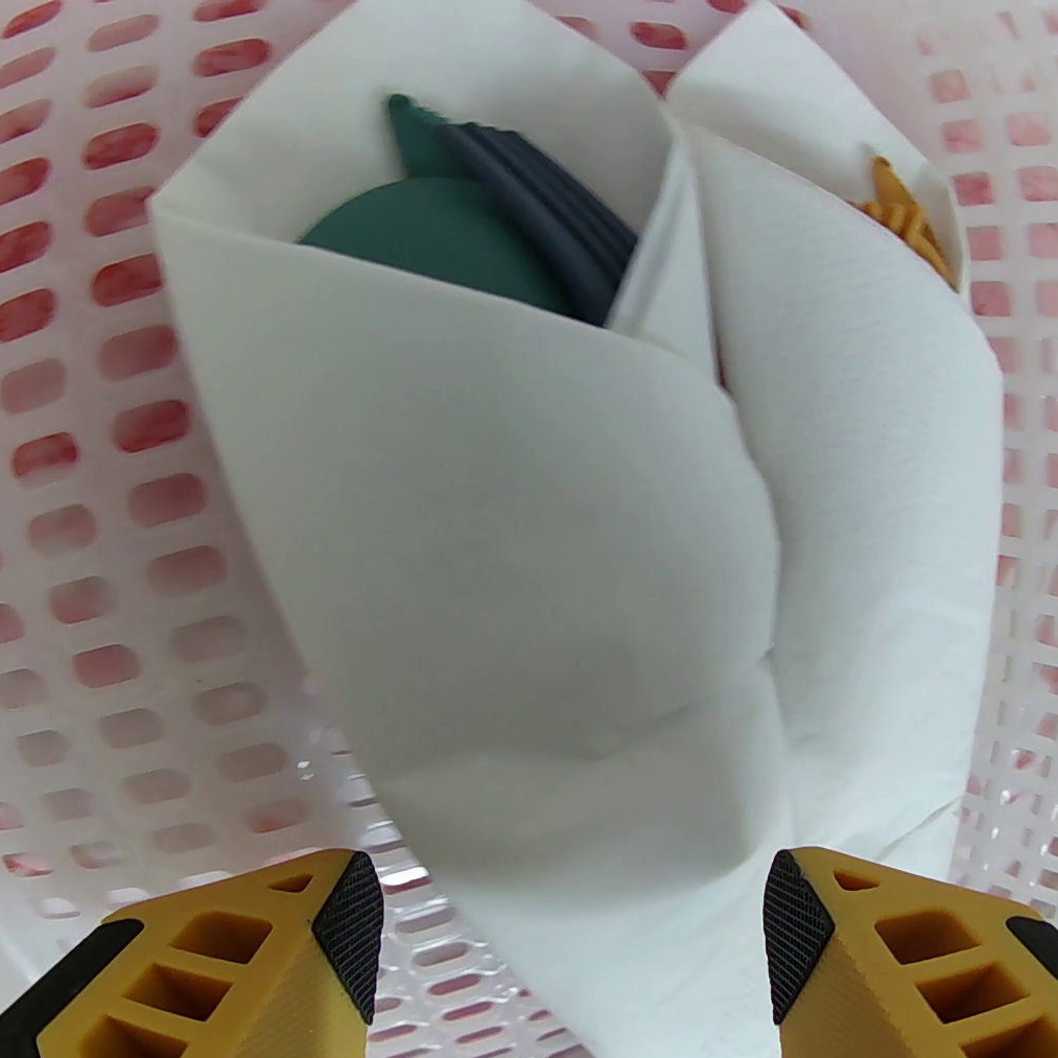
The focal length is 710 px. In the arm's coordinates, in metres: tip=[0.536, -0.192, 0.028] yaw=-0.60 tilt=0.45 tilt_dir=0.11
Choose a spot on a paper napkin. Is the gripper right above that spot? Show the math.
Paper napkin: at (504, 543)
Where the gripper would land: (533, 862)
Gap right in the image ≈ -0.009 m
Gap up in the image ≈ 0.050 m
Image right, in the arm's axes = (cos(yaw), sin(yaw)) = (cos(-0.60), sin(-0.60)) = (0.825, -0.565)
Image up, in the arm's axes = (-sin(yaw), cos(yaw)) = (0.565, 0.825)
Move = gap right × image right + gap up × image up = -0.009 × (0.825, -0.565) + 0.050 × (0.565, 0.825) = (0.021, 0.046) m
Goal = tip + move = (0.536, -0.192) + (0.021, 0.046) = (0.557, -0.146) m
Length of the move = √(0.021² + 0.046²) = 0.051 m
Lined up (within 0.02 m)? 0.051 ≥ 0.02, so no
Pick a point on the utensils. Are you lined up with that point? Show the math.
Utensils: at (441, 229)
Where the gripper would land: (533, 862)
Gap right in the image ≈ -0.012 m
Gap up in the image ≈ 0.081 m
Image right, in the arm's axes = (cos(yaw), sin(yaw)) = (cos(-0.60), sin(-0.60)) = (0.825, -0.565)
Image up, in the arm's axes = (-sin(yaw), cos(yaw)) = (0.565, 0.825)
Move = gap right × image right + gap up × image up = -0.012 × (0.825, -0.565) + 0.081 × (0.565, 0.825) = (0.036, 0.074) m
Goal = tip + move = (0.536, -0.192) + (0.036, 0.074) = (0.572, -0.118) m
Length of the move = √(0.036² + 0.074²) = 0.082 m
Lined up (within 0.02 m)? 0.082 ≥ 0.02, so no
